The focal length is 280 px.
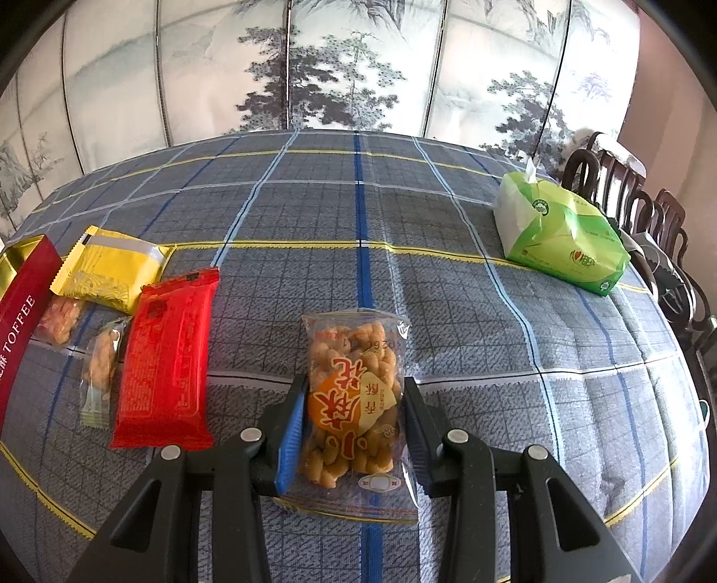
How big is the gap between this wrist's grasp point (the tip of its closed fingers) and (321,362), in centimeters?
2.7

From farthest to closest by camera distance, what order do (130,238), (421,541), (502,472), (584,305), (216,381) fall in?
(584,305) → (130,238) → (216,381) → (421,541) → (502,472)

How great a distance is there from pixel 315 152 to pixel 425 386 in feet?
1.09

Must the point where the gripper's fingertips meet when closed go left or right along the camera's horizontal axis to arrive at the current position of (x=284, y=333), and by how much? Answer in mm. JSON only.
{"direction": "left", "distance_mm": 38}

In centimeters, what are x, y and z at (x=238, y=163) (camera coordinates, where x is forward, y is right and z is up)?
(30.0, -15.0, 19.0)

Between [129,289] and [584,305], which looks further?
[584,305]

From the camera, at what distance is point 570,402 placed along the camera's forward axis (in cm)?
12.4

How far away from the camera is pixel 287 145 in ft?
1.14

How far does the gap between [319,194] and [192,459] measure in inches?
9.42

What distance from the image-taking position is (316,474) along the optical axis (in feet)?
0.30

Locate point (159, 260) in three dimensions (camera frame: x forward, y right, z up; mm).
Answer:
(168, -146, 37)

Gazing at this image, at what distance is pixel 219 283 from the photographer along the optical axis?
16.6 centimetres

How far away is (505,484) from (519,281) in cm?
17.2

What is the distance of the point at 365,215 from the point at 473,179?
0.21m

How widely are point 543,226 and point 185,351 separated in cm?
25.7

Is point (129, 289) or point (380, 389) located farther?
point (129, 289)

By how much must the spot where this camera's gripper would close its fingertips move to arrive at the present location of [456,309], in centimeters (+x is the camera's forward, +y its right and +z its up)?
(3.5, 6.4, 3.7)

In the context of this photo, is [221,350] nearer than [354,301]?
Yes

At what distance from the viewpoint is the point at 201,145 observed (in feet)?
1.21

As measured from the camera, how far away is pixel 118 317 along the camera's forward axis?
5.42 inches

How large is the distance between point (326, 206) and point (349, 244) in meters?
0.06

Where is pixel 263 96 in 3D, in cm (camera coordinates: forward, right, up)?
(65.8, -29.2, 69.1)

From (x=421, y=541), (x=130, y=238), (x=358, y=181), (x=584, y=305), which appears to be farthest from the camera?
(x=358, y=181)

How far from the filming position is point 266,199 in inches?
9.28

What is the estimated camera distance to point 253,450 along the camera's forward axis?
6.9cm

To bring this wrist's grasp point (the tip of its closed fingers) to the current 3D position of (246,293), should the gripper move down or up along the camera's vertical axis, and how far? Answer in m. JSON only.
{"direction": "up", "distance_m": 0.047}

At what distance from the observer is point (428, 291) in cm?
17.3
